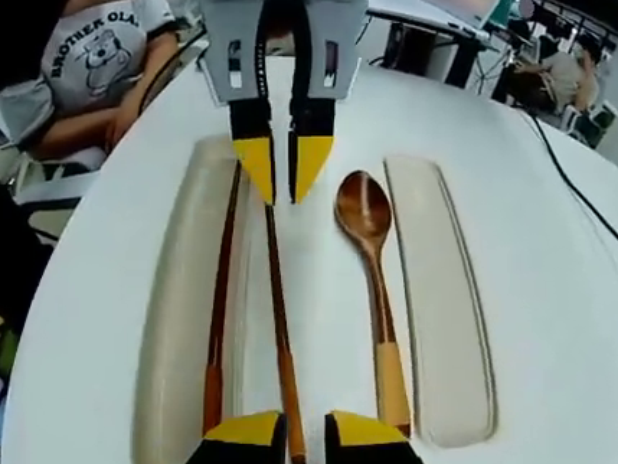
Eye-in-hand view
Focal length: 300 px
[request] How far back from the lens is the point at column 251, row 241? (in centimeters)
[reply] 20
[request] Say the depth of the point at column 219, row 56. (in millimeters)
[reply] 135
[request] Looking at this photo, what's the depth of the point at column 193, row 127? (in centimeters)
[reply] 28
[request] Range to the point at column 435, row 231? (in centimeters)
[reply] 22
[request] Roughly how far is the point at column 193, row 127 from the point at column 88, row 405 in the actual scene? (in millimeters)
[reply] 263
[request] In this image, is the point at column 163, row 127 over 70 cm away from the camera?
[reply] no
